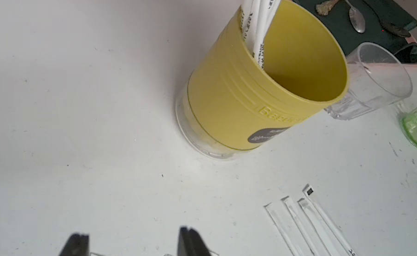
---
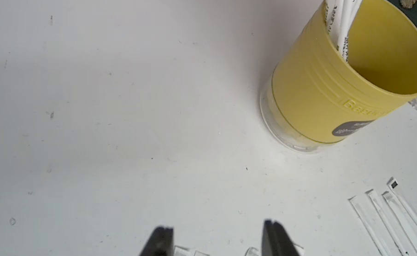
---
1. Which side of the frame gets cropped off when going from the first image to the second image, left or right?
right
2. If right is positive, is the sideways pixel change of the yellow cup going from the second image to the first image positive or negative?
negative
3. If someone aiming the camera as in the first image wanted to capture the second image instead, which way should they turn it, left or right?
left
